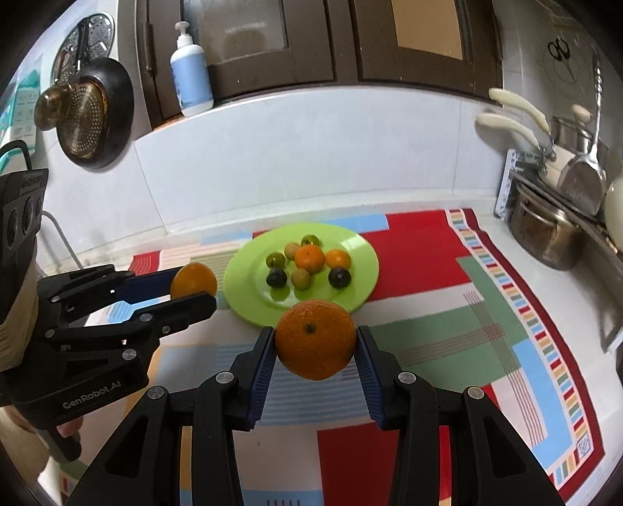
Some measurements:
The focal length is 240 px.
The smaller orange at pixel (x=310, y=257) is the target; the vertical direction the bigger orange at pixel (x=316, y=334) needs to travel in the image is up.
toward the green plate at pixel (x=258, y=303), the camera-relative depth direction for the bigger orange at pixel (x=316, y=334): farther
In distance from the camera, the bigger orange at pixel (x=316, y=334) compared with the smaller orange at pixel (x=310, y=257) is closer.
